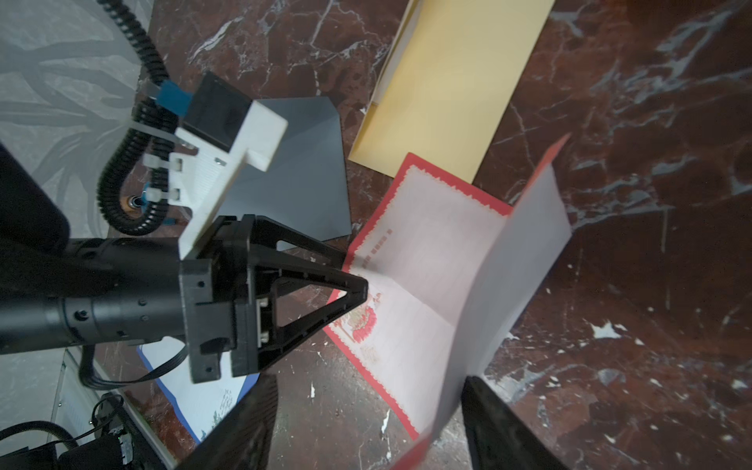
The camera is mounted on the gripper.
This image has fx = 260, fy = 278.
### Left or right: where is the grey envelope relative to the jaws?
left

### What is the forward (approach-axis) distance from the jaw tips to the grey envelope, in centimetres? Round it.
about 20 cm

